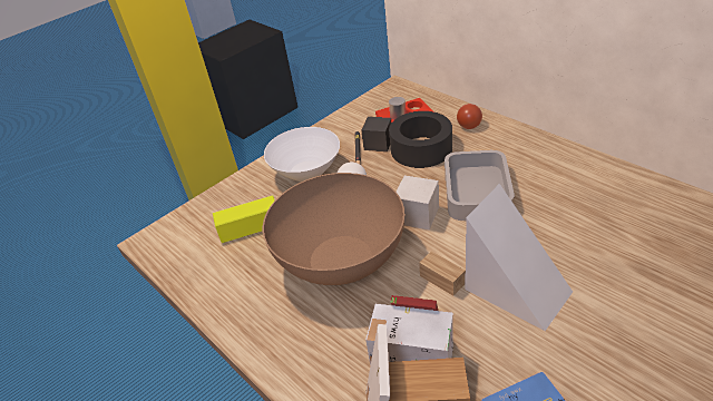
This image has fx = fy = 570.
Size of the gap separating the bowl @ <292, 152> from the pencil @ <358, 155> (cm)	4.6 centimetres
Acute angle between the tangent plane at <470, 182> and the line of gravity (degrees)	90°
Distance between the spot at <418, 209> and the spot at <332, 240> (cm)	14.4 centimetres
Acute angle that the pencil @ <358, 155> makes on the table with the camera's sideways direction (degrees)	89°
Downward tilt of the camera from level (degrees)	40°
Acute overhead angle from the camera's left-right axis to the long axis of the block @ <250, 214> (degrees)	18°
